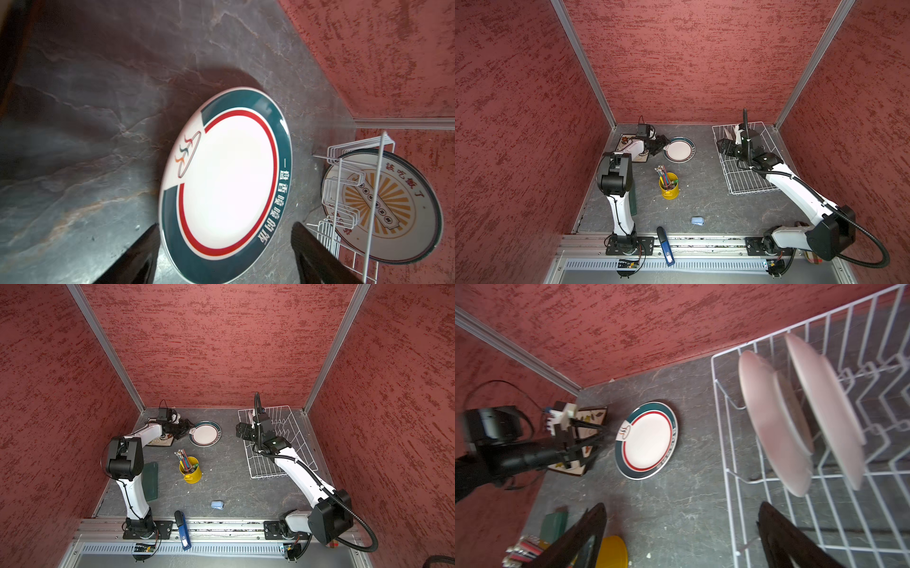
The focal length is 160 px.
Operator: Would the hand remain short of the orange sunburst @ (x=379, y=209) following a 8 centimetres forward move along its axis? Yes or no?
Robot: Yes.
Operator: The orange sunburst @ (x=379, y=209) sits on which side of the fingers, left or right?
Robot: right
